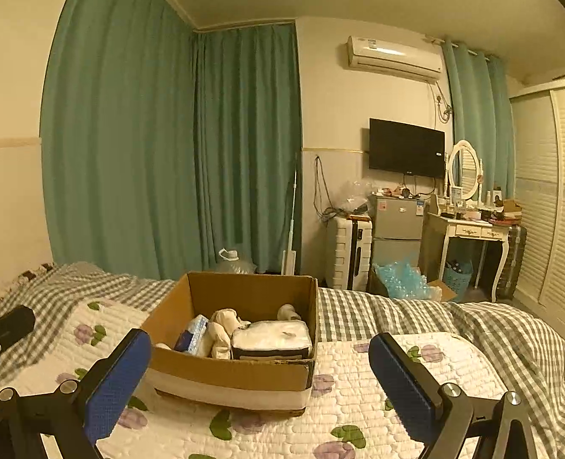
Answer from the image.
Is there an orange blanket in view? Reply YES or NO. NO
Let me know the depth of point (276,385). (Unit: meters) 0.24
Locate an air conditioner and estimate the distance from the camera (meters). (393,59), 1.70 m
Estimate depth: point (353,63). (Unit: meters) 1.82
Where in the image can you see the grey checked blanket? (389,311)
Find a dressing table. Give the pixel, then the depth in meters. (469,230), 1.64 m
